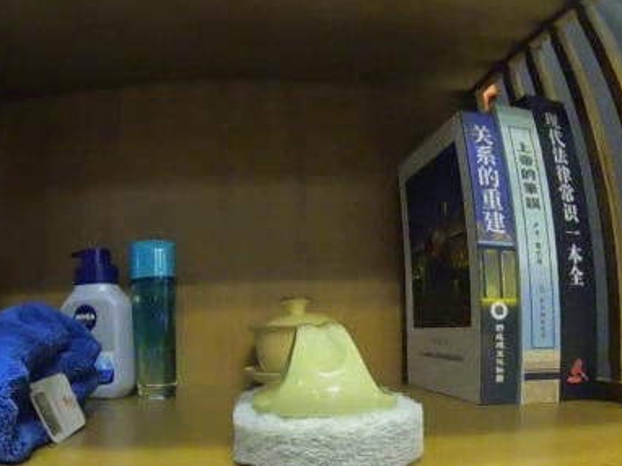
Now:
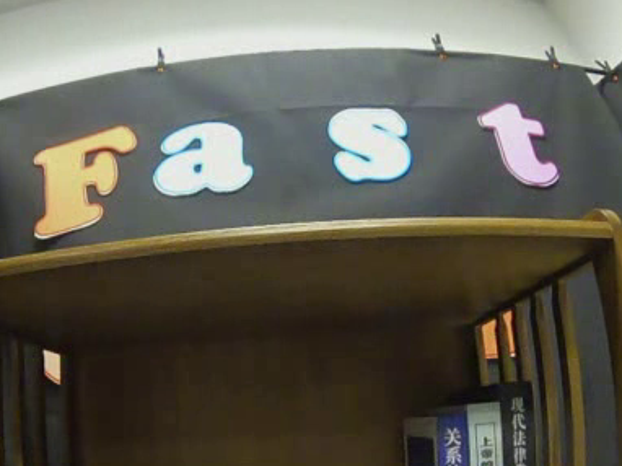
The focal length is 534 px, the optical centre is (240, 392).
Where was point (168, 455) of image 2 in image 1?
[97, 208]
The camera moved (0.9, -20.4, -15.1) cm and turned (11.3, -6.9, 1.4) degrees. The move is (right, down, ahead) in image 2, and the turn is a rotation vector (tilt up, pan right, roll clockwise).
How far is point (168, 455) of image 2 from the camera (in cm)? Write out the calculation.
Same point in image 1: (97, 208)
Lens distortion: too large to triangulate
Depth: about 69.9 cm
